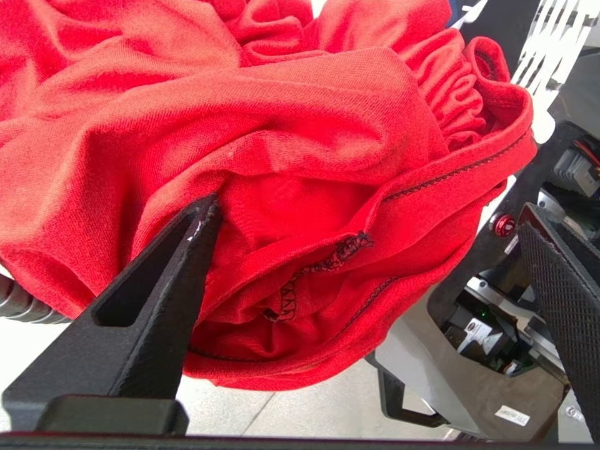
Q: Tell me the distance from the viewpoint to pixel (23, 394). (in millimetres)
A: about 66 mm
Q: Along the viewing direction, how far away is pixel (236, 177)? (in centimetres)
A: about 11.9 cm
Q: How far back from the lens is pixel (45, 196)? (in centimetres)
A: about 11.4 cm
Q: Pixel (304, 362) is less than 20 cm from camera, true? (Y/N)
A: Y
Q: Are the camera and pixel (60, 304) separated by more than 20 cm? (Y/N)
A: N
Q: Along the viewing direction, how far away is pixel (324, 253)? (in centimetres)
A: about 13.2 cm
